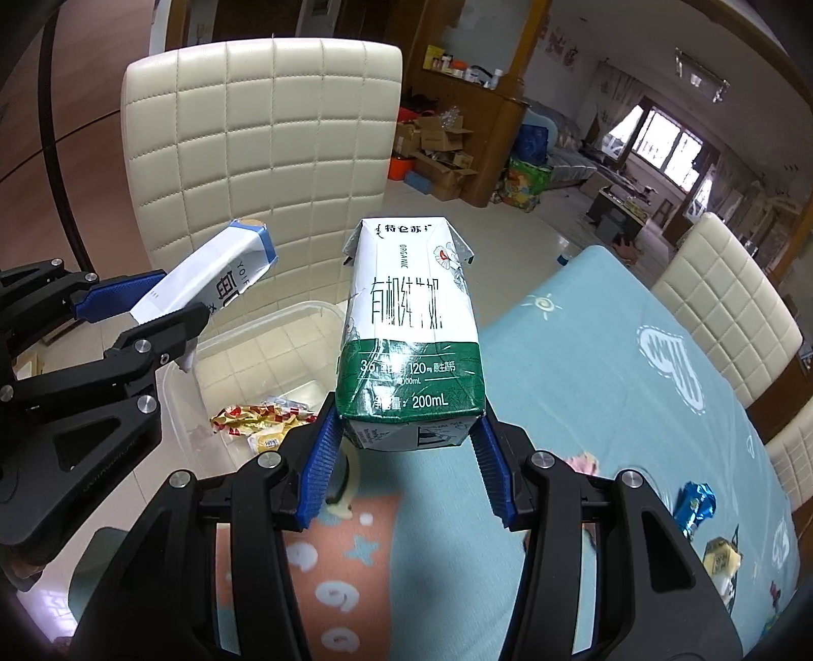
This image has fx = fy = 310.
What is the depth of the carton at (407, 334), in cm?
10.7
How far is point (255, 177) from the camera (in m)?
0.345
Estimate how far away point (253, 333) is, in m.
0.391
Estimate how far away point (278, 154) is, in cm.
34.5
